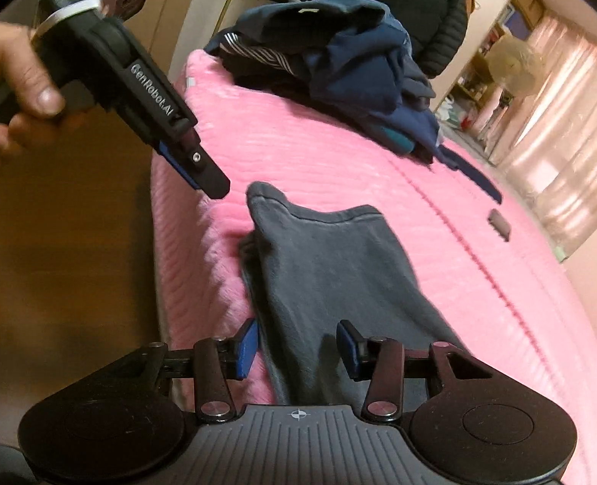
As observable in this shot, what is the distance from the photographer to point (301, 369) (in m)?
0.12

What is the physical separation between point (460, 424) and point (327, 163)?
362 mm

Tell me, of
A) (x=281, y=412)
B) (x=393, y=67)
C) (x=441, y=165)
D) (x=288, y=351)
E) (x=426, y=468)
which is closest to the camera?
(x=426, y=468)

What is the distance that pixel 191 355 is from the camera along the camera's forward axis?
85 millimetres

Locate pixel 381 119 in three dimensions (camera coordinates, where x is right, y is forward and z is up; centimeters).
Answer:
(16.6, 51.3, 24.8)

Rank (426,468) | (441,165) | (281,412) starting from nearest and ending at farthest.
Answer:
(426,468) < (281,412) < (441,165)

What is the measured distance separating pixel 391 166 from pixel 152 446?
0.51m

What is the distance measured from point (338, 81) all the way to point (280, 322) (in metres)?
0.46

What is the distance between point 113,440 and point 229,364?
5.4 centimetres

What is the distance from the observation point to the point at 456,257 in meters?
0.35

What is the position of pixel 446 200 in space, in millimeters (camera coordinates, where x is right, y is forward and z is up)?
(280, 482, 83)

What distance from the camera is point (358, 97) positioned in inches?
18.53

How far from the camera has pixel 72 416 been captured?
1.50 inches

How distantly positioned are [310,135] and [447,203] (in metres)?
0.28

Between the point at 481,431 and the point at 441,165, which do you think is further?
the point at 441,165

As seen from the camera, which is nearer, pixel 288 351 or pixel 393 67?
pixel 288 351

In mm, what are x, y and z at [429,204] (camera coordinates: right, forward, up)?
(216, 433, 64)

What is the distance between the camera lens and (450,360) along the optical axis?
0.07 metres

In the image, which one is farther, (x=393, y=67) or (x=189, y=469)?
(x=393, y=67)

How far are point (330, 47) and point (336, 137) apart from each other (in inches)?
6.41

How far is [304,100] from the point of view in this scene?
539 millimetres

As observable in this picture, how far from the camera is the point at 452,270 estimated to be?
12.68 inches

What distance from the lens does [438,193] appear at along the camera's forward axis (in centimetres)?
48.5
